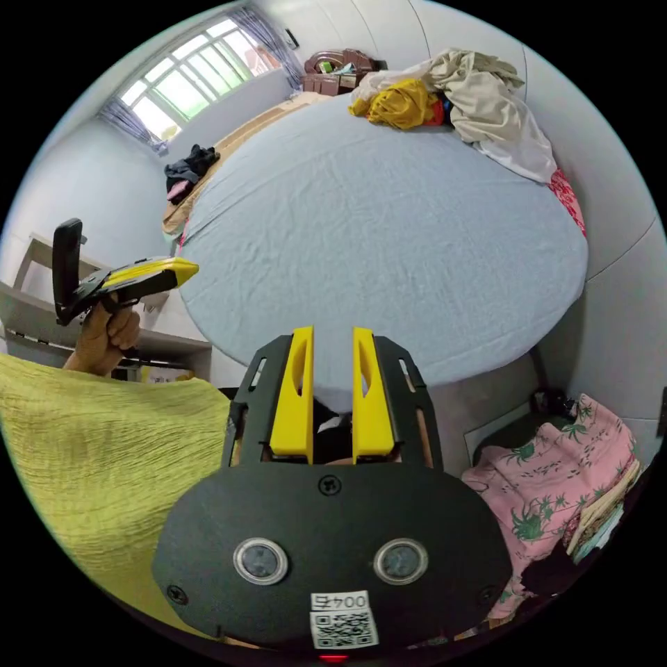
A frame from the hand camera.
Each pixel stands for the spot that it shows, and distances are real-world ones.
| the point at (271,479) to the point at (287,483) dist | 0.5 cm |
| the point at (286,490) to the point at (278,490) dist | 0.2 cm |
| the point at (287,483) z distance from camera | 4.5 cm |
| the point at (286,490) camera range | 4.4 cm |
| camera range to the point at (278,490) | 4.3 cm |
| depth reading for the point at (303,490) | 4.4 cm |
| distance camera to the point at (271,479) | 4.6 cm |
